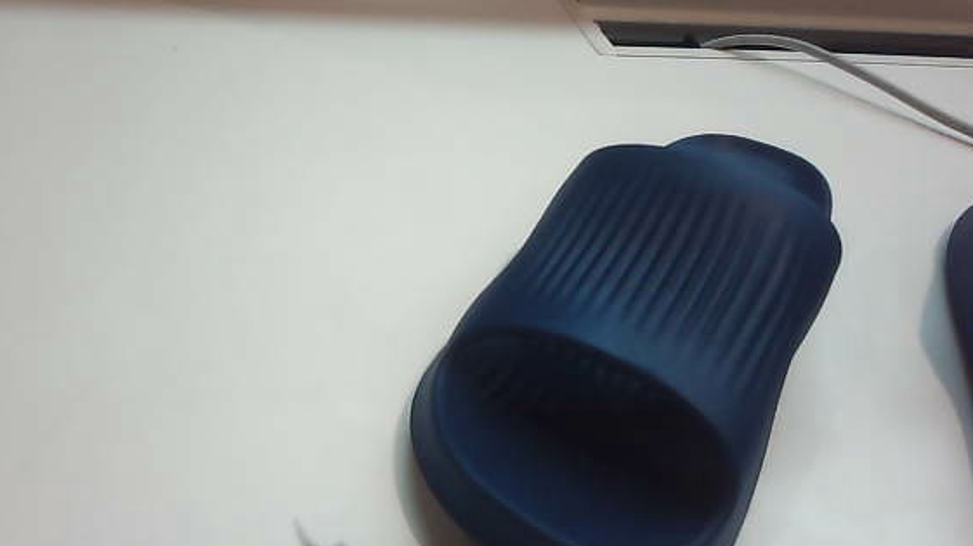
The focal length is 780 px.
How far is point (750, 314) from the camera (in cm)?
23.4
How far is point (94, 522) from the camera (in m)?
0.231
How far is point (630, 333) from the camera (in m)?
0.235
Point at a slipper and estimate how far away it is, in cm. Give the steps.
Location: (594, 406)
Endpoints: (476, 300), (773, 410)
Size in the image = √((773 - 476)² + (410 - 300)²) = 317 px
Physical size ≈ 9.8 cm
Depth = focal length × physical size / size in the image = 780 × 9.8 / 317 = 24.1 cm
